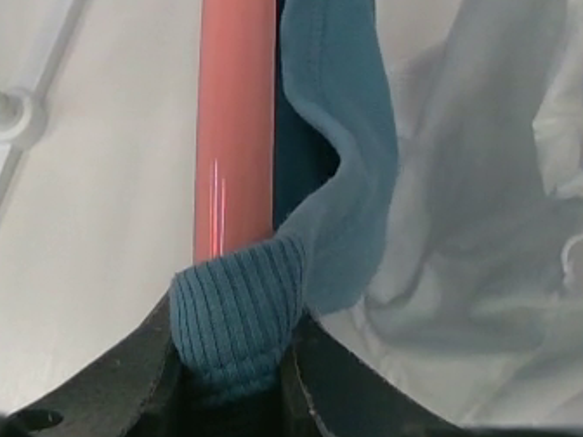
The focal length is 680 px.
Work out how far the spot at (464, 66) is from the camera's viewpoint. Answer in cm.
=> 39.9 centimetres
Which is the more faraway one, the spot at (521, 410) or the spot at (110, 176)?
=> the spot at (110, 176)
Report the depth value at the spot at (245, 365). Answer in cm.
=> 9.5 centimetres
distance from camera to the spot at (242, 45), in cm?
=> 10.0 centimetres
Is the spot at (84, 6) less than 46 centimetres away from where the picture was taken? (yes/no)
=> no
What is the distance between the camera and the spot at (495, 174), in cm?
=> 39.5 centimetres
Tell me the distance between the spot at (110, 176) and the spot at (242, 45). Answer in cm.
=> 55.7 centimetres
